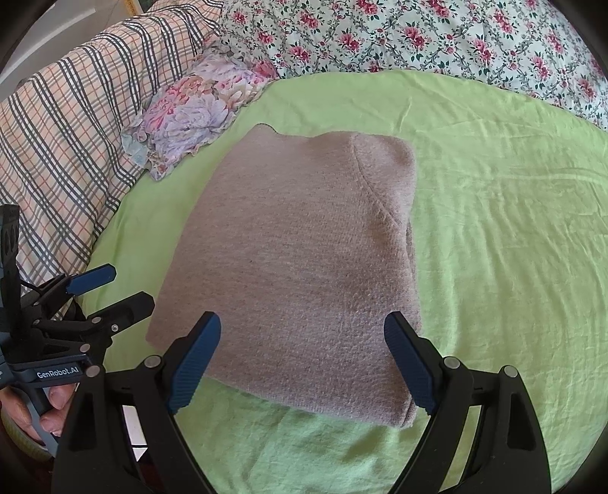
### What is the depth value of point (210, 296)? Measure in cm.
17.4 centimetres from the camera.

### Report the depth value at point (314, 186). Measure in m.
I'd say 0.197 metres.

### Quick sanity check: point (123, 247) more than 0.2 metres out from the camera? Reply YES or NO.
YES.

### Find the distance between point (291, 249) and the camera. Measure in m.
The depth is 0.169 metres.

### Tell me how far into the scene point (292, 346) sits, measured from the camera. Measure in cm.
Maybe 14.4 centimetres.

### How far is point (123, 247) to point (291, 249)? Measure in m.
Estimated: 0.360 metres.

